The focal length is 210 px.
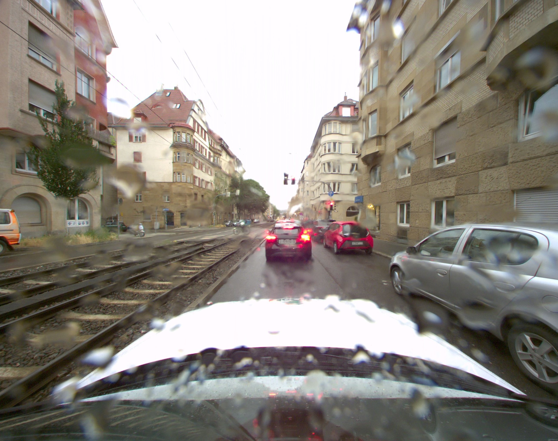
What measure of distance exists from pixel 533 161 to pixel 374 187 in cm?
1021

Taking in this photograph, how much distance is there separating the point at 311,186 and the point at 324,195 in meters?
14.8

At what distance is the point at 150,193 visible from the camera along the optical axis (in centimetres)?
3449

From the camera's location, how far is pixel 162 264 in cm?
753

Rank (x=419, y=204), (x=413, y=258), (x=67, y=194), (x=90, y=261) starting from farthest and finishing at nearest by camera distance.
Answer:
(x=67, y=194) → (x=419, y=204) → (x=90, y=261) → (x=413, y=258)

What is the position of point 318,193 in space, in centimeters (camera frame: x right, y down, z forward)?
(710, -496, 4150)

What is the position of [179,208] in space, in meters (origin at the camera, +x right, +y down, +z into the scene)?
(-17.17, -1.69, 34.54)

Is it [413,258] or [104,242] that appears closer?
[413,258]

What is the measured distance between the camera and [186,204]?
34.8 meters

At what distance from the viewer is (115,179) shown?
125 ft

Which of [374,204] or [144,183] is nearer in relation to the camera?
[374,204]

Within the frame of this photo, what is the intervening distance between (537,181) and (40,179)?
24.4 meters

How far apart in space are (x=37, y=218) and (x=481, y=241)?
879 inches

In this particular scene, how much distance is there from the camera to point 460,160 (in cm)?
806

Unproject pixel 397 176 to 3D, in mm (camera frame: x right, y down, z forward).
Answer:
(6925, -2566, 12588)

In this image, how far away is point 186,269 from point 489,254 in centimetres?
754

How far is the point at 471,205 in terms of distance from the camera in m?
7.53

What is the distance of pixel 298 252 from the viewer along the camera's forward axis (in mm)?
7589

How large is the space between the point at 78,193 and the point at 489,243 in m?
17.8

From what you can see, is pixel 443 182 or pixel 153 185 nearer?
pixel 443 182

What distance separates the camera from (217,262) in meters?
7.59

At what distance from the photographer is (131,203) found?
113ft

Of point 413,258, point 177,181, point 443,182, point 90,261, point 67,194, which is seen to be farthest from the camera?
point 177,181
